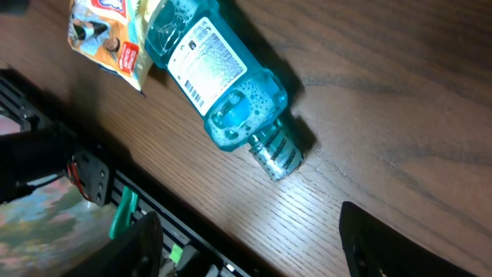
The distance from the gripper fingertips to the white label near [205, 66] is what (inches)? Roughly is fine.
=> 5 in
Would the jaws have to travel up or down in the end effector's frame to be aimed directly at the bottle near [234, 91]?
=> up
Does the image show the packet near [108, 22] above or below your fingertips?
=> above
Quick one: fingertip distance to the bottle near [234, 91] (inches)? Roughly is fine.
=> 4 in
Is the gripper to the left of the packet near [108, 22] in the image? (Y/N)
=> N
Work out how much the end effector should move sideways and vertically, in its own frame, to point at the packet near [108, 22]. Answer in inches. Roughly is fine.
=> 5 in left / 3 in up
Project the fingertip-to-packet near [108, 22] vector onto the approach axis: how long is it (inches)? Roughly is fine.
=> 8 in
